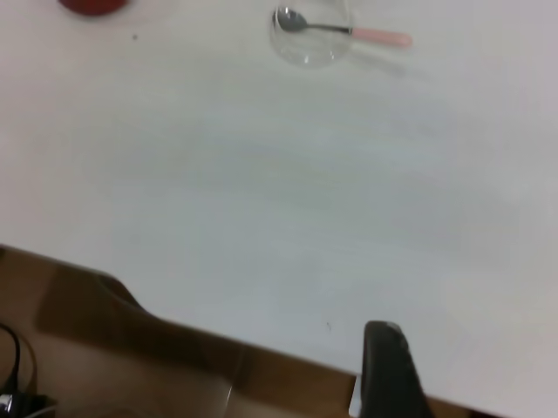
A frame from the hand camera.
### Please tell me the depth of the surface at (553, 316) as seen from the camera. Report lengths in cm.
44.5 centimetres

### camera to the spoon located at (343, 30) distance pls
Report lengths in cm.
54.8 centimetres

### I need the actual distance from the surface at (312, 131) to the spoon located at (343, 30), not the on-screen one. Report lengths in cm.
12.0 centimetres

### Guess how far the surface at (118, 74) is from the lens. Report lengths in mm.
539 millimetres

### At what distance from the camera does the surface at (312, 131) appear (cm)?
51.1 centimetres

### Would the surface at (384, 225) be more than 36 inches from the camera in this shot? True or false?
false

